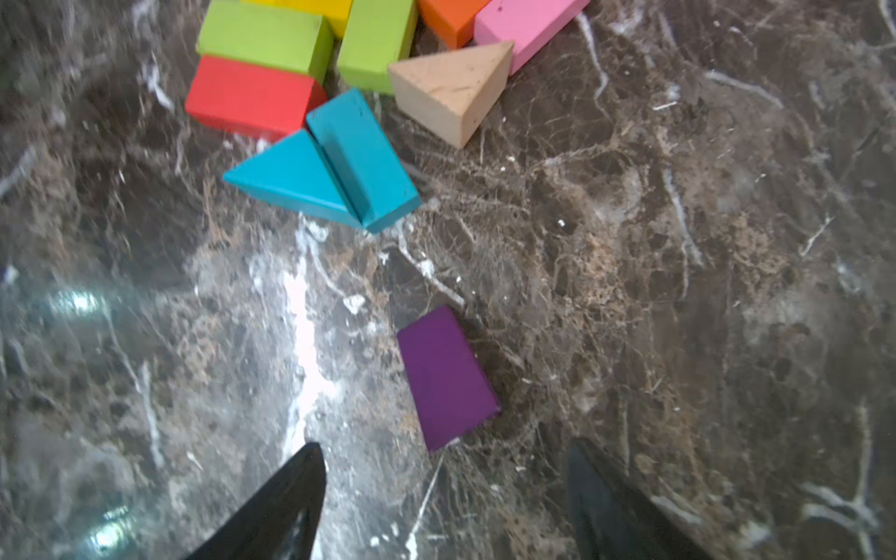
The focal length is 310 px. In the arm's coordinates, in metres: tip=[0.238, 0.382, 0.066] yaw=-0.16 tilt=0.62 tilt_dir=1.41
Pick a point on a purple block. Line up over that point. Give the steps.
Purple block: at (446, 376)
Where the gripper would land: (448, 443)
Error right in the image: about 0.000 m
Error up in the image: about 0.019 m
Image right, in the arm's axes = (cos(yaw), sin(yaw)) = (cos(-0.16), sin(-0.16)) = (0.987, -0.159)
Image up, in the arm's axes = (-sin(yaw), cos(yaw)) = (0.159, 0.987)
Move = error right * image right + error up * image up = 0.000 * (0.987, -0.159) + 0.019 * (0.159, 0.987) = (0.003, 0.019) m
Target = tip + move = (0.238, 0.382) + (0.003, 0.019) = (0.241, 0.401) m
Distance to move = sqrt(0.003^2 + 0.019^2) = 0.019 m
Lined up before the move (within 0.02 m)? 0.019 < 0.02, so yes
